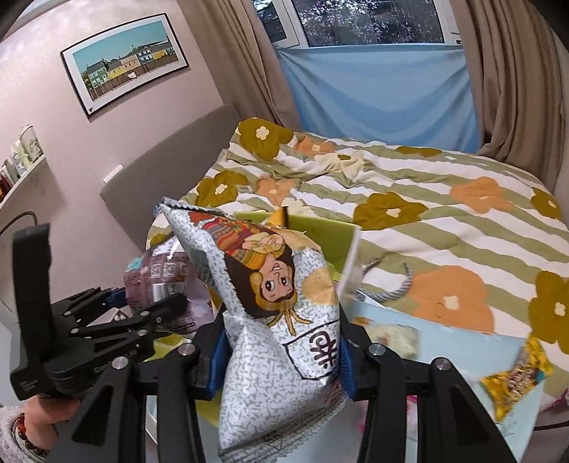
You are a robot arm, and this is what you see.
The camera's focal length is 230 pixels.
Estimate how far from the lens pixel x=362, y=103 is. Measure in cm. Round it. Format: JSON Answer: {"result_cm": 123}
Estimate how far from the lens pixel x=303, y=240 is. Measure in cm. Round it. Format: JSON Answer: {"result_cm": 12}
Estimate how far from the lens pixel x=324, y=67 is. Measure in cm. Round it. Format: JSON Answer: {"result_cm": 116}
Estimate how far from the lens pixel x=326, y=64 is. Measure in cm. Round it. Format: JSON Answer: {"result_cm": 114}
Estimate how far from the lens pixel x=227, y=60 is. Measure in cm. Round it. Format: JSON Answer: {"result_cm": 120}
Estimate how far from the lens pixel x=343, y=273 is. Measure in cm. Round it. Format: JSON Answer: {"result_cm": 26}
